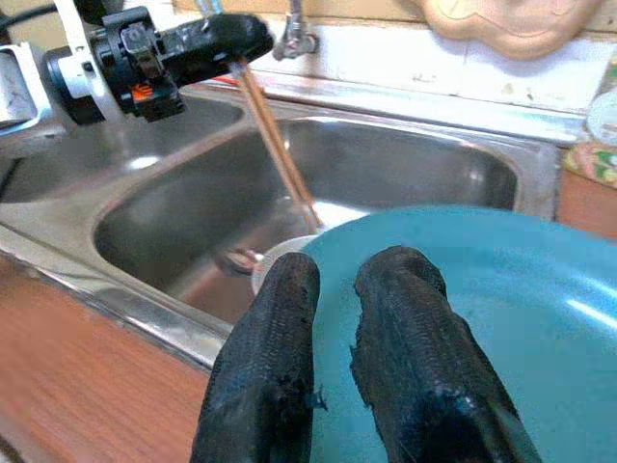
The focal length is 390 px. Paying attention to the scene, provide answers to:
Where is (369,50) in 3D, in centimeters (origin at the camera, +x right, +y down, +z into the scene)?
(9.5, -26.2, 57.6)

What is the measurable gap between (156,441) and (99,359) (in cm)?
6.4

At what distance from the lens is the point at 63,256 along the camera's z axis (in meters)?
0.279

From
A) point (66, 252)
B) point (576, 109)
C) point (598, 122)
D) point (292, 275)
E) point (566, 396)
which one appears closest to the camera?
point (292, 275)

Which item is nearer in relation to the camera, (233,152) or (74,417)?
(74,417)

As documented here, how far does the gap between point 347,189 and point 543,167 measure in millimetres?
257

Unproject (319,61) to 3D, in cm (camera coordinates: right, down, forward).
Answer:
(2.2, -26.8, 62.6)

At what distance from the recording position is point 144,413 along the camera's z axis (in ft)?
0.604

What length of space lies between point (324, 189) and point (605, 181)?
13.44 inches

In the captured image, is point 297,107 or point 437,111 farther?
point 297,107

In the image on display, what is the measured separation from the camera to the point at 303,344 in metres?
0.068

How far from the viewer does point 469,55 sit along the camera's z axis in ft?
1.659

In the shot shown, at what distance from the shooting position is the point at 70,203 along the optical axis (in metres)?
0.362

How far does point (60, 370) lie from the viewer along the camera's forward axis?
20.4 centimetres

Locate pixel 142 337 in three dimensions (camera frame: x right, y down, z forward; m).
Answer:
(-0.094, 0.063, 0.220)

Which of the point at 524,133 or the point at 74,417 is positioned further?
the point at 524,133

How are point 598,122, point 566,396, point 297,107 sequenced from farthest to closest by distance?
1. point 297,107
2. point 598,122
3. point 566,396

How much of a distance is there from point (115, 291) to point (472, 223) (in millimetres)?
231

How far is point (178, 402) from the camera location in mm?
189

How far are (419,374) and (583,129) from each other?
43.3 centimetres

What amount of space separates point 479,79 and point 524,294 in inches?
15.47

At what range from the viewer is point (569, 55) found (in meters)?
0.450

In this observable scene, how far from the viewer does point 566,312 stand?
20.7 cm
